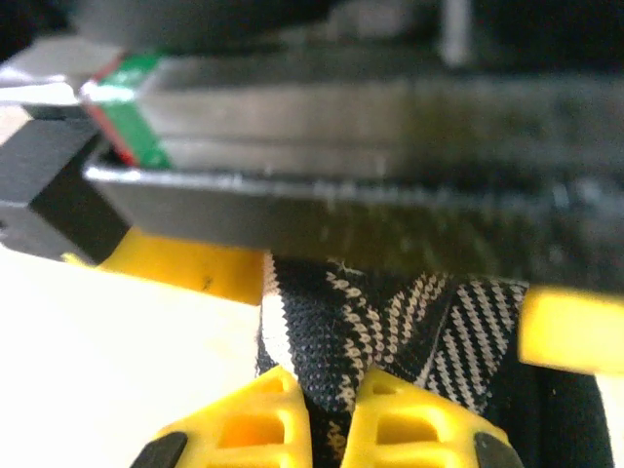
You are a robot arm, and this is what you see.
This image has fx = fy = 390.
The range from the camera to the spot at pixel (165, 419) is 115 mm.
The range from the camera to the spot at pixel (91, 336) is 120 mm.
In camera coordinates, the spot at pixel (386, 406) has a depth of 71 mm.
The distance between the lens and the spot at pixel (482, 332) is 118 mm.
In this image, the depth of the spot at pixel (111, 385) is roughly 116 mm.
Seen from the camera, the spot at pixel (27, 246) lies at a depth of 71 mm.
